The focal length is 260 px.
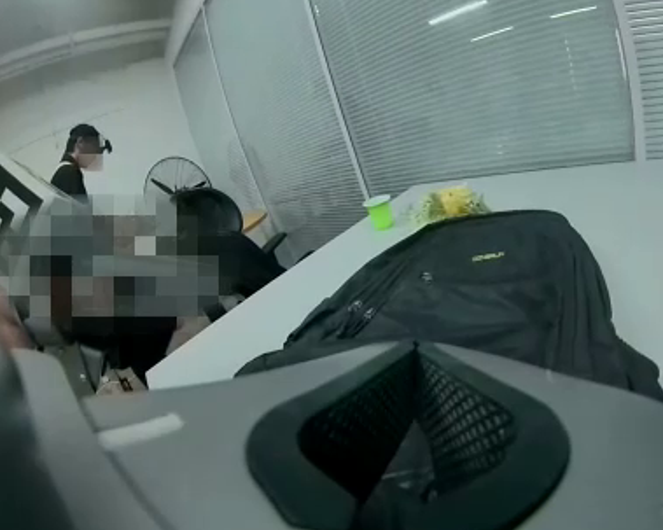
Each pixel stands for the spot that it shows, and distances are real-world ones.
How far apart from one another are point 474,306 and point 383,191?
37.39 inches

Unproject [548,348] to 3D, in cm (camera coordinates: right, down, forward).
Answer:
(16.0, 7.4, 15.8)

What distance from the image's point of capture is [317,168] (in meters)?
1.386

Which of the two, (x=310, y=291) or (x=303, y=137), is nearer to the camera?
(x=310, y=291)

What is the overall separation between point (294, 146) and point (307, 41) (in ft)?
1.863

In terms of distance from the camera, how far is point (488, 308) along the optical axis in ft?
0.837

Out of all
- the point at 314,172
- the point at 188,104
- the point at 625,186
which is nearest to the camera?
the point at 625,186

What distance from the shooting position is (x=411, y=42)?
0.676m

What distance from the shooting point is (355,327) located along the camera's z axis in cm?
32.0

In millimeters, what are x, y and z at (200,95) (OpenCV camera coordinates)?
(-1246, -1400, 2053)

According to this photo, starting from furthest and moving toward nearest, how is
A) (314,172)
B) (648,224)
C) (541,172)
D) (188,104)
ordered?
(188,104) > (314,172) > (541,172) > (648,224)

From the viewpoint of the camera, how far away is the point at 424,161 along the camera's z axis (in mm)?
903

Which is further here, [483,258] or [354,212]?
[354,212]

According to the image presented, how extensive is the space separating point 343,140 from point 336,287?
889mm

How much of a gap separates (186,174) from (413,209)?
2.668m

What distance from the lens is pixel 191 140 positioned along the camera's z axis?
2.638 m

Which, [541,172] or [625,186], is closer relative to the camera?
[625,186]

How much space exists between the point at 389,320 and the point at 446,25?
89.0cm

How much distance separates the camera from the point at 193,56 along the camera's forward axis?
1874 millimetres

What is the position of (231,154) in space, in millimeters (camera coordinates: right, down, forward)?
(-847, -855, 2081)

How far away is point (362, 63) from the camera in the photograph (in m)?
0.858

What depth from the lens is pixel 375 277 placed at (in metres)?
0.388

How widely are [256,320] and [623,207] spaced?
0.715 meters
